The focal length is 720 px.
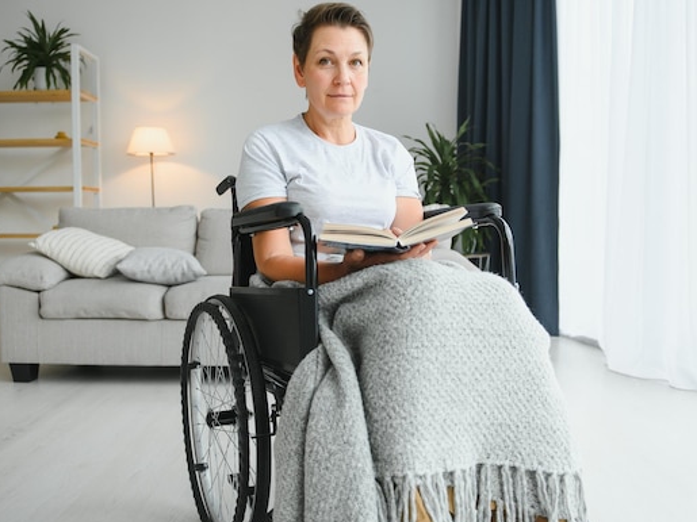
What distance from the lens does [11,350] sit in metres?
2.93

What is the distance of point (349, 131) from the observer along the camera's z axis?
4.92 feet

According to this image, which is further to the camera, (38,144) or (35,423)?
(38,144)

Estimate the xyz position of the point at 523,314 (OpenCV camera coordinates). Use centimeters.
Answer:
(25, 8, 103)

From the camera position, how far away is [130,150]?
5033mm

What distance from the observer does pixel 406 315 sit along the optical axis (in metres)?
0.97

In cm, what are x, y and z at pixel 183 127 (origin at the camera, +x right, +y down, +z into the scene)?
(-123, -99, 532)

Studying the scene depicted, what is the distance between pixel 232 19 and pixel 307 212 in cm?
430

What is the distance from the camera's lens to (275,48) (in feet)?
17.4

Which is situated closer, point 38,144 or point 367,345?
point 367,345

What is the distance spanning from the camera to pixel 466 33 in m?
4.92

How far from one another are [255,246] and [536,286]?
286cm

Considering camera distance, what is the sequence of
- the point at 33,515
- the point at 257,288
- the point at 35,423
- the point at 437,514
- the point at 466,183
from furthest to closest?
the point at 466,183 → the point at 35,423 → the point at 33,515 → the point at 257,288 → the point at 437,514

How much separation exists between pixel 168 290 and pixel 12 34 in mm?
3493

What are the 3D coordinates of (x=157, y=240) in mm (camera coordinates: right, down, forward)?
(-930, -102, 3476)

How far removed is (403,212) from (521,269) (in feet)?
8.83

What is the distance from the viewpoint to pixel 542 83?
399cm

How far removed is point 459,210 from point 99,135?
4.74 metres

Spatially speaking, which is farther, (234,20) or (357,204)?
(234,20)

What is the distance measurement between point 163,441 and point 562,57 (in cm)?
302

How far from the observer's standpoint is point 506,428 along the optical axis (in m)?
0.98

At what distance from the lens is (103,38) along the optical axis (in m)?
5.32

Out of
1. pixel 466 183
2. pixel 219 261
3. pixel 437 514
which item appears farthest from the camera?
pixel 466 183
